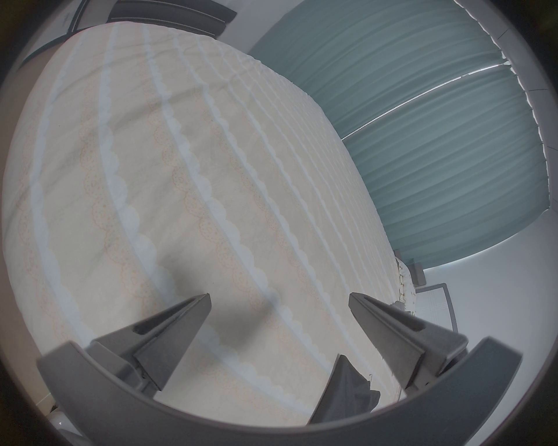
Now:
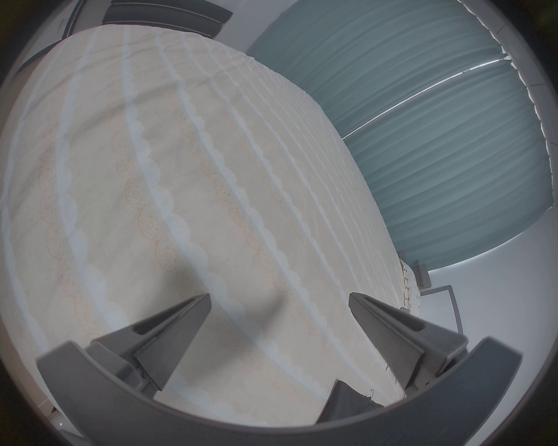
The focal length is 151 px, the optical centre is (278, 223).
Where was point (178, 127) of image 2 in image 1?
[208, 126]
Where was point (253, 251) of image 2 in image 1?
[272, 231]
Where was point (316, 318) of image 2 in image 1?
[321, 293]
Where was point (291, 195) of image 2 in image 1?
[299, 189]
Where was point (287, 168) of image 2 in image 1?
[295, 166]
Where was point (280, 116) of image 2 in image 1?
[287, 119]
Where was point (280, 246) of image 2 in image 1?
[291, 230]
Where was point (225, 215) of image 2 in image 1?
[251, 202]
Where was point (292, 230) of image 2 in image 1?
[300, 217]
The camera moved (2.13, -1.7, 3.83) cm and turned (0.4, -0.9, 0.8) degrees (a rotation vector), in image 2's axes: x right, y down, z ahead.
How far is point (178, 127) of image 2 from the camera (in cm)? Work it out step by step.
Same point in image 1: (208, 126)
Lens distortion: too large to triangulate
Depth: about 13.3 cm
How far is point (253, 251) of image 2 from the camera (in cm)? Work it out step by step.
Same point in image 1: (272, 231)
Lens distortion: small
Corrected for the turn = (272, 231) rotated by (-0.4, 0.9, -0.8) degrees = (274, 232)
Disparity in x = 274 - 253 = 21 px
Pixels from centre = 274 - 278 = -4 px
Depth = (focal length * move right - pixels from centre * move ahead) / disparity = (151 * 2.13 - (-4) * 3.83) / 21 = (321.63 - (-15.32)) / 21 = 336.95 / 21 = 16.0 cm
